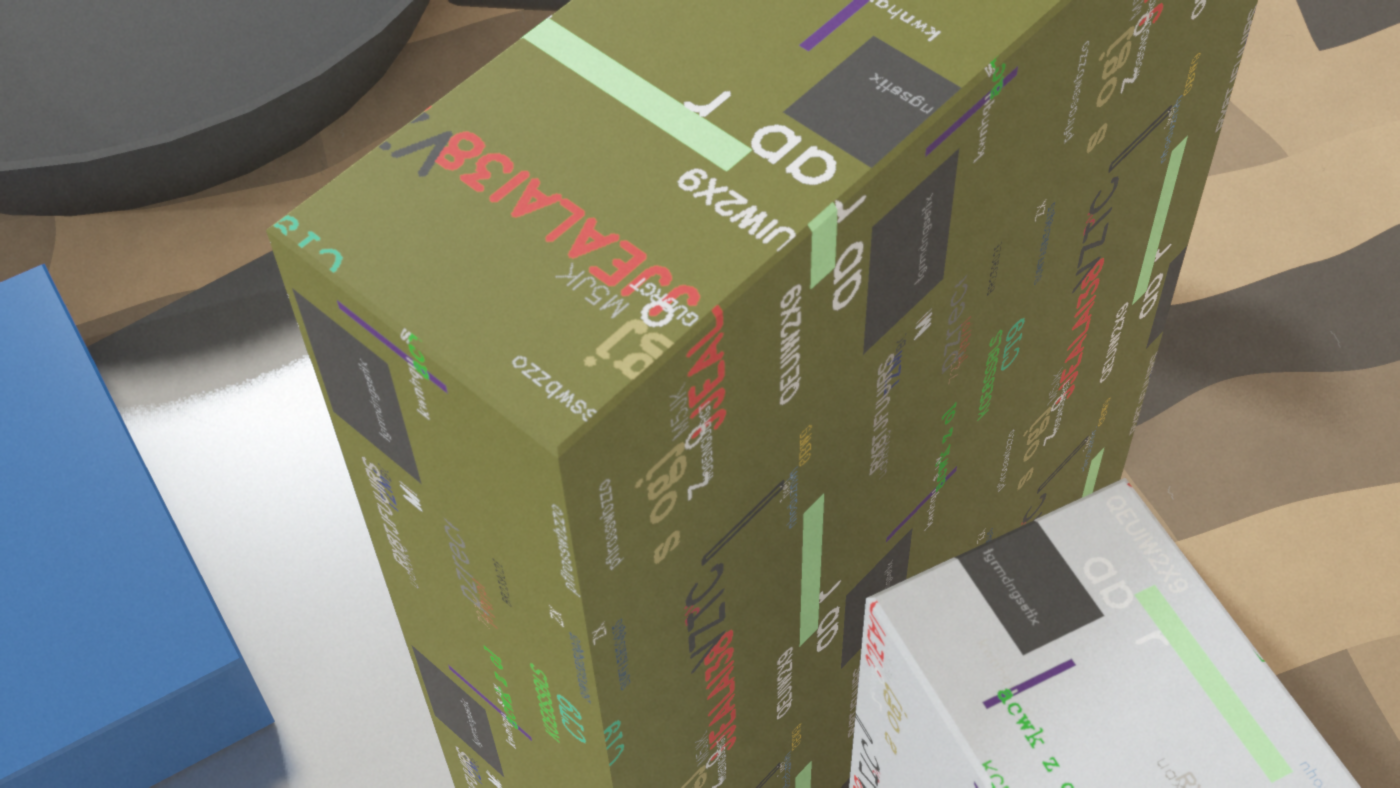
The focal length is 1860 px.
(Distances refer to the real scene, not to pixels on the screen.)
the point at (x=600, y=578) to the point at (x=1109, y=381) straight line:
0.177 m
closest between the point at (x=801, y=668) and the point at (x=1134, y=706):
The point at (x=1134, y=706)
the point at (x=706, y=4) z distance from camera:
0.260 m
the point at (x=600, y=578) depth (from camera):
0.246 m
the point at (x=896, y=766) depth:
0.256 m
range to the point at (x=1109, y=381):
0.390 m
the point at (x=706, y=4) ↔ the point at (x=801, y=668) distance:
0.131 m
